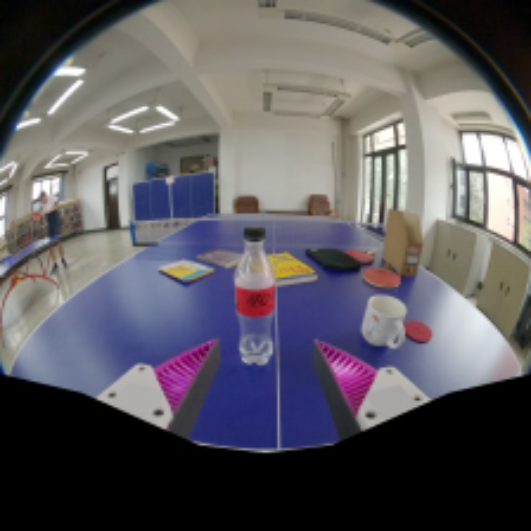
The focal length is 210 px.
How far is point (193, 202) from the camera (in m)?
6.041
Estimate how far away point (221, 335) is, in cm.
42.8
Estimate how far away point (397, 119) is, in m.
2.916
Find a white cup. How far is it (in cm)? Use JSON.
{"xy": [382, 325], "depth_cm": 34.6}
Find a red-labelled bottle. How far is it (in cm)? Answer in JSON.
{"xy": [252, 278], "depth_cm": 28.7}
